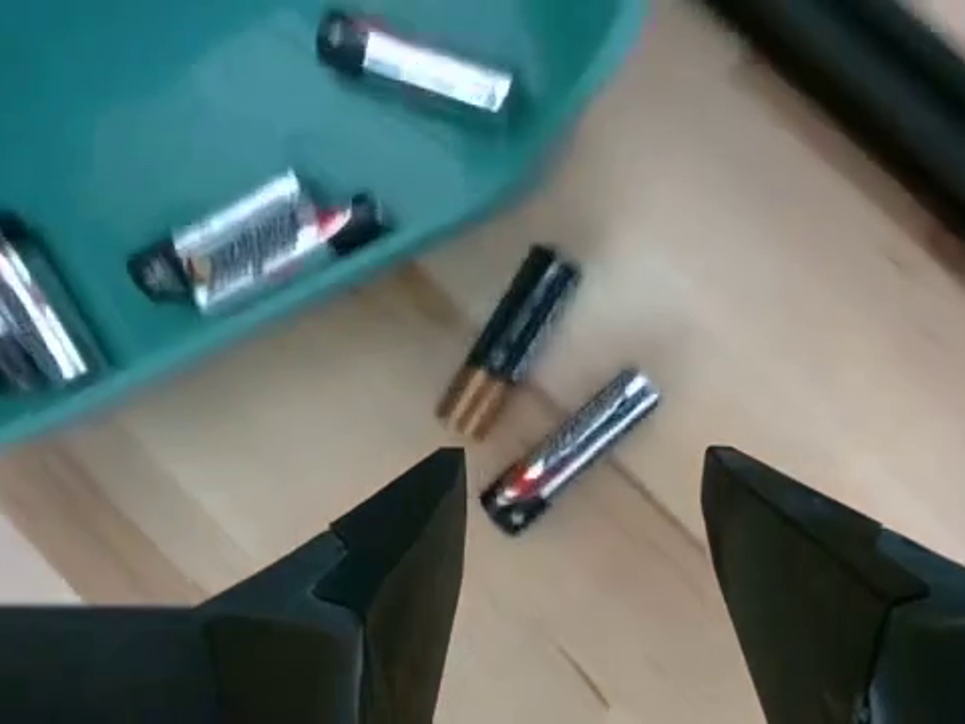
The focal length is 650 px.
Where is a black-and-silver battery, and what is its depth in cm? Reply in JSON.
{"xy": [541, 473], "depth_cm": 15.0}
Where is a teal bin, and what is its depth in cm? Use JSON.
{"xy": [99, 113], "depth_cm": 17.1}
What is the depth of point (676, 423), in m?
0.158
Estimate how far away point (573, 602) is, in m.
0.161
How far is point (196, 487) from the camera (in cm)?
17.2
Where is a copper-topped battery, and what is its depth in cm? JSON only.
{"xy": [501, 354], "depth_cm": 15.2}
